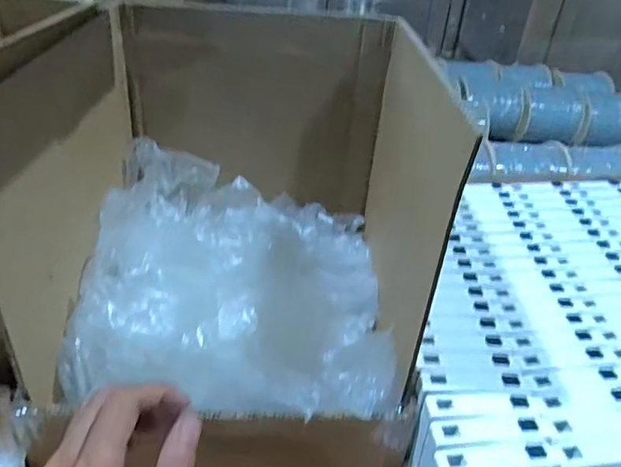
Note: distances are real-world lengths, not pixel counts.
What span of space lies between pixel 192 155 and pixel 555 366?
419mm

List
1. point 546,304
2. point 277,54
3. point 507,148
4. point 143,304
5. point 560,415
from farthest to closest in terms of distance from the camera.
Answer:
point 507,148
point 277,54
point 546,304
point 143,304
point 560,415

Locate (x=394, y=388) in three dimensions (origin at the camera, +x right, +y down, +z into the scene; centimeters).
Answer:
(6.6, 12.1, 41.8)

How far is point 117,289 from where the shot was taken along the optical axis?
454 mm

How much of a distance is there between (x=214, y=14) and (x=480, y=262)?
0.366m

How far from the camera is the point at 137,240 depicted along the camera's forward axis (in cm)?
50.6

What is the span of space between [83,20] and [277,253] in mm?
273

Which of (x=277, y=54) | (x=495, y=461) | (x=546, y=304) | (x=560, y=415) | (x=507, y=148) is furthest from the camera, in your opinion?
(x=507, y=148)

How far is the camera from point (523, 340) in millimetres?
467

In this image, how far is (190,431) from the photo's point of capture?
313mm

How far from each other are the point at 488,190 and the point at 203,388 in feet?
1.444

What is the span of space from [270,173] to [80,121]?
0.754ft

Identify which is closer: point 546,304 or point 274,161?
point 546,304

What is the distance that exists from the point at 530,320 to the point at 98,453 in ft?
1.232

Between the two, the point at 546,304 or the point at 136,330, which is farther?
the point at 546,304

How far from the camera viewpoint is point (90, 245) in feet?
1.629

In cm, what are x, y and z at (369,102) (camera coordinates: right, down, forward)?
(6.6, -14.4, 59.2)

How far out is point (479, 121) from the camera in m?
2.535

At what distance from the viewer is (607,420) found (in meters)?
0.401

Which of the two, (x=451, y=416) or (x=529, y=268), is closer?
(x=451, y=416)

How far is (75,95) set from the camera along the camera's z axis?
1.413 feet

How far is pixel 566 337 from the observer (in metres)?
0.471

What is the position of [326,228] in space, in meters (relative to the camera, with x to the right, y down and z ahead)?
(0.019, -0.006, 0.641)
